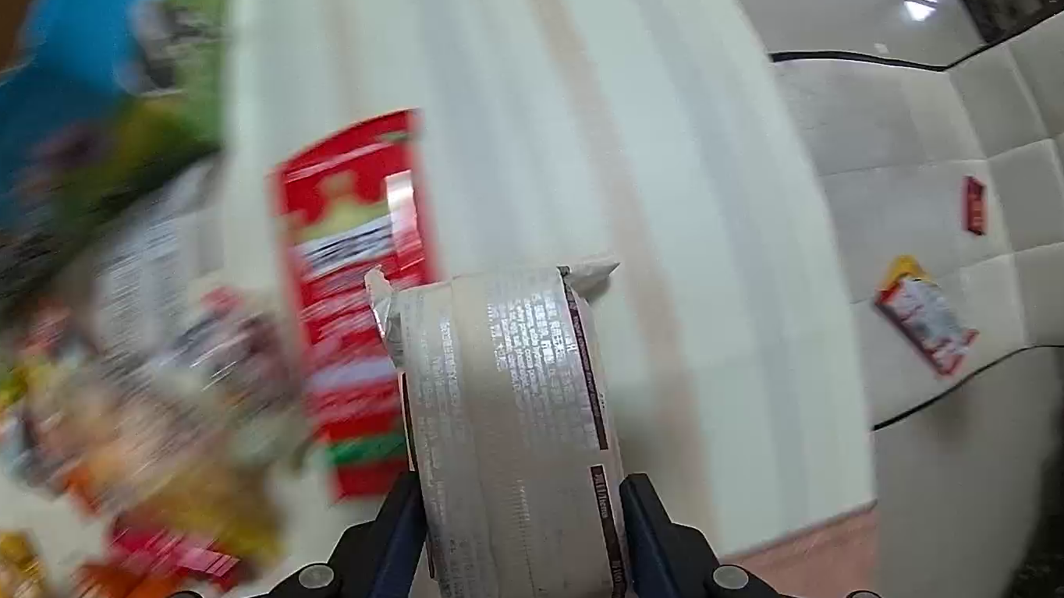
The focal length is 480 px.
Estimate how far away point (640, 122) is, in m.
0.156
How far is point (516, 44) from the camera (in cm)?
15.4
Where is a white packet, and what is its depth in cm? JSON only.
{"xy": [514, 451], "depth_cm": 10.9}
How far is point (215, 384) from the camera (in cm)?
14.3
